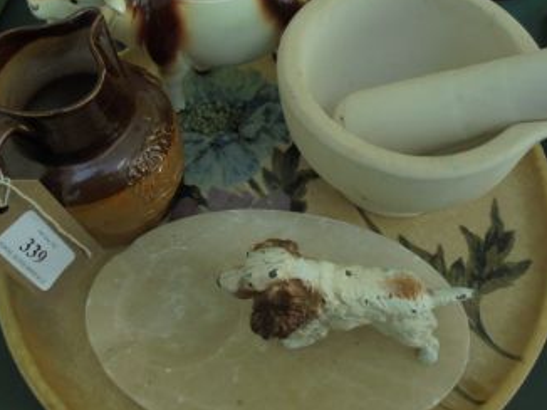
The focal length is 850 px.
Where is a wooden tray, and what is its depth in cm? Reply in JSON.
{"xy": [452, 242], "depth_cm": 48.2}
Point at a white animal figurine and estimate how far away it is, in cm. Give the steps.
Position in the image: (333, 299)
Endpoints: (218, 279), (467, 296)
Size in pixels = √((467 - 218)² + (296 - 279)²) = 250 px
True size ≈ 11.9 cm
Depth = focal length · true size / size in pixels = 850 · 11.9 / 250 = 40.5 cm
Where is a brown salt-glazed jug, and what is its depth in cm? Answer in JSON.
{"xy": [76, 125], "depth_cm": 40.9}
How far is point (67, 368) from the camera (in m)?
0.441
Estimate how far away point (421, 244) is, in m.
0.481
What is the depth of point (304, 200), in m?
0.497
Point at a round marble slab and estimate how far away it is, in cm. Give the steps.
Position in the image: (244, 368)
Endpoints: (89, 301), (458, 378)
Size in pixels = √((458 - 89)² + (378 - 301)²) = 377 px
True size ≈ 19.4 cm
Depth = focal length · true size / size in pixels = 850 · 19.4 / 377 = 43.7 cm
